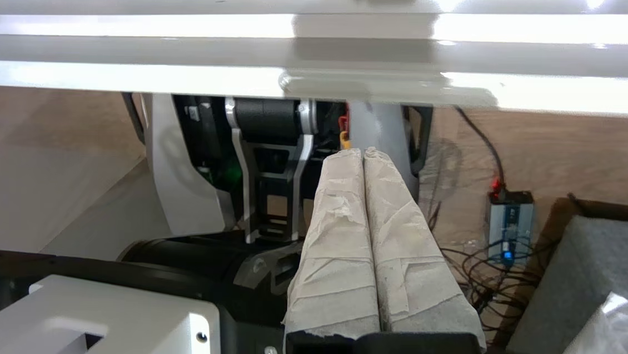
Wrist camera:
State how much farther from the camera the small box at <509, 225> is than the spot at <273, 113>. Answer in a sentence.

Taking the spot at <273, 113> as the reference, the small box at <509, 225> is farther away by 21 cm.

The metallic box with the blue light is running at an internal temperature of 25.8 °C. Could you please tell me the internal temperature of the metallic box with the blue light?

25.8 °C.

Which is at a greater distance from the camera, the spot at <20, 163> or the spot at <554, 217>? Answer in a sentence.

Comparing how far the spot at <20, 163> and the spot at <554, 217> are from the camera, the farther is the spot at <20, 163>.

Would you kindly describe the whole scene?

Two fingers wrapped in worn, beige tape point into the view, below a shiny pale horizontal surface that crosses the top. Behind them is black, white and silver machinery standing over a wood-look floor. On the right are a small metallic box with a blue light, a tangle of dark cables and a grey block-like object.

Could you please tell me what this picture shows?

It shows a close view of a gripper with two tape-covered fingers, with robotic equipment, cables and a wood-look floor beyond it.

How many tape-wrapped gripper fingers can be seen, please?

Two.

